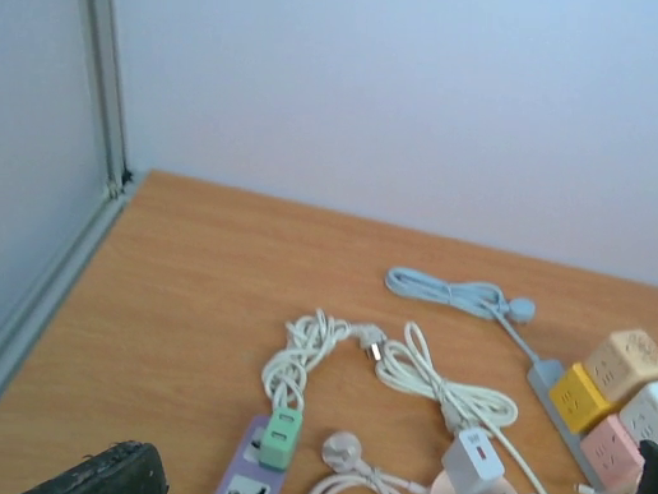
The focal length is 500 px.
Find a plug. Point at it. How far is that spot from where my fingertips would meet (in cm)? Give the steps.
Where the fingertips would meet: pixel (395, 472), depth ≈ 9.5 cm
Plug: pixel (471, 461), depth ≈ 45.1 cm
Ahead = object depth - fingertip depth = 45.1 - 9.5 = 35.6 cm
Right of the fingertips ≈ 7.1 cm
Down from the fingertips ≈ 11.7 cm
Distance = √(ahead² + right² + down²) = √(35.6² + 7.1² + 11.7²) = 38.1 cm
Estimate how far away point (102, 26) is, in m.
0.589
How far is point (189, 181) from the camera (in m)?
0.740
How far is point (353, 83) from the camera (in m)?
0.648
